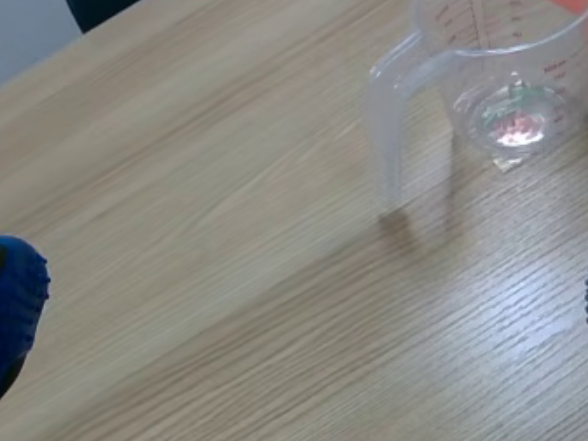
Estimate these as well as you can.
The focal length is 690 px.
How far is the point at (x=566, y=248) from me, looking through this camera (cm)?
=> 34.0 centimeters
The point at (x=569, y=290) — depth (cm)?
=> 32.5 centimeters
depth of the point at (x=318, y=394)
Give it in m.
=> 0.331 meters
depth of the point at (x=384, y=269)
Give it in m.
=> 0.366 meters
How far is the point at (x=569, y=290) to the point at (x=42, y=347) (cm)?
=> 29.7 centimeters
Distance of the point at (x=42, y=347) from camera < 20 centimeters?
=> no
